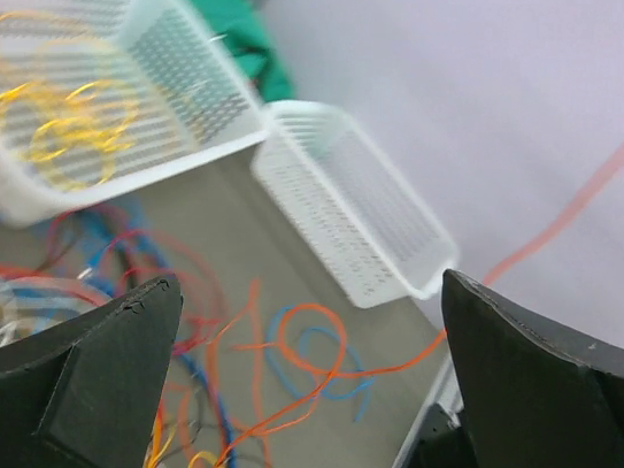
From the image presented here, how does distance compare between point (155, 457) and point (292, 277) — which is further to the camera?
point (292, 277)

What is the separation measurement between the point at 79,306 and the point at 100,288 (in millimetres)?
32

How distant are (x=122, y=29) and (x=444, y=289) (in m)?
0.592

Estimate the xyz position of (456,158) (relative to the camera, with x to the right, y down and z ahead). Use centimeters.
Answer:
(24.5, -12.8, 76.0)

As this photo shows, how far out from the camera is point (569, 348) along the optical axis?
83mm

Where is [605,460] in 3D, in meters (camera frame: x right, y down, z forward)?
(0.043, 0.033, 0.067)

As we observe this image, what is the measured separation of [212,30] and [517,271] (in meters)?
0.619

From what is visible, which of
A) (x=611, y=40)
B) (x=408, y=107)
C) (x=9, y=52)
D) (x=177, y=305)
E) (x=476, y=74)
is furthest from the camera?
(x=408, y=107)

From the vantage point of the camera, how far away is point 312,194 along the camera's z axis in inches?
24.46

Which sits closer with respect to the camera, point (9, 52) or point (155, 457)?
point (155, 457)

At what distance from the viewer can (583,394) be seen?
0.071 meters

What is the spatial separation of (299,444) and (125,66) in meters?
0.513

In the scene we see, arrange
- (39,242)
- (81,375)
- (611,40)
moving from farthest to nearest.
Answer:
(611,40) > (39,242) > (81,375)

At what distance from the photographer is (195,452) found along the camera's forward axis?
0.372 metres

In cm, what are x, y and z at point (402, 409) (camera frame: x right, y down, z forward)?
(11.8, 22.9, 58.9)

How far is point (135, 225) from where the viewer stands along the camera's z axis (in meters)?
0.473

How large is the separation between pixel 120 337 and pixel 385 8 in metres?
0.788

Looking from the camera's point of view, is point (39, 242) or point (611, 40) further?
point (611, 40)

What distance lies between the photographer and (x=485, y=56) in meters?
0.703

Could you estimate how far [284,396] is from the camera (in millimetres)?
472

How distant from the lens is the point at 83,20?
0.524 meters

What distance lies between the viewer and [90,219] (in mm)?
438

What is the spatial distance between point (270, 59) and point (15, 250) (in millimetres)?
492
